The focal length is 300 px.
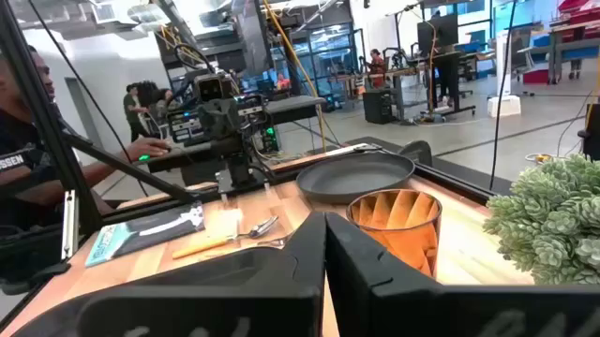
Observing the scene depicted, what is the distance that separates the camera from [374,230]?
0.842ft

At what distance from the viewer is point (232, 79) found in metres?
0.618

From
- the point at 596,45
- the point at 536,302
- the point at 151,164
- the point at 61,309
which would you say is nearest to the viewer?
the point at 536,302

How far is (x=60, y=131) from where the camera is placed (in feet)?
2.083

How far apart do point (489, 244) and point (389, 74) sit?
487.4 centimetres

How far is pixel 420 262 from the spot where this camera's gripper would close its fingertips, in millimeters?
186

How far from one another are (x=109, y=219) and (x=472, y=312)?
828 mm

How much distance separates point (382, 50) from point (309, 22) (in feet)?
4.216

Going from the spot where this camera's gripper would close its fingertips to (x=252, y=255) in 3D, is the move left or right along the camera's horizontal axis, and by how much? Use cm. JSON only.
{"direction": "left", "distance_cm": 7.7}

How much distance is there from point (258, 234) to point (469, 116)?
4.905 m

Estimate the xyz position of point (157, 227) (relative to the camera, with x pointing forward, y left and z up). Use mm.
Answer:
(635, 296, -118)

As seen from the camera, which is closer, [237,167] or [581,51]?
[237,167]

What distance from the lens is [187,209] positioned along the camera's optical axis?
699 mm

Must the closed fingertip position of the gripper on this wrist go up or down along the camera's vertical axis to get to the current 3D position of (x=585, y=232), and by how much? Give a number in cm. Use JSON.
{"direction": "down", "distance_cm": 2.6}

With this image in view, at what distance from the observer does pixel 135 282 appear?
0.428 m

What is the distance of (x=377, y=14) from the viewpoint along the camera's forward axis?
4954 millimetres

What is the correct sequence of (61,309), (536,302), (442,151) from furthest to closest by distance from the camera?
(442,151), (61,309), (536,302)

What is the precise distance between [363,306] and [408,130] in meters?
4.628

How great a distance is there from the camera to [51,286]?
49.8 cm

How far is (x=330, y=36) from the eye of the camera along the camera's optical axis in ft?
16.770

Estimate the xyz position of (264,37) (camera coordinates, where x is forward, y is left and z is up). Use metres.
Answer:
(1.097, 0.120, 0.484)

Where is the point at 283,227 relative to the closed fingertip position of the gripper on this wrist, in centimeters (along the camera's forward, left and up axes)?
(43.4, 3.6, -8.3)

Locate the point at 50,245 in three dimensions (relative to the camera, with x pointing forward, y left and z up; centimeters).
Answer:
(68.7, 56.7, -17.1)

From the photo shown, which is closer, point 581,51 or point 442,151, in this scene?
point 442,151

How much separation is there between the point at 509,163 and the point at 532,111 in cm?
206.6

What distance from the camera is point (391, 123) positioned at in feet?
16.262

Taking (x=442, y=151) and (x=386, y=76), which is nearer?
(x=442, y=151)
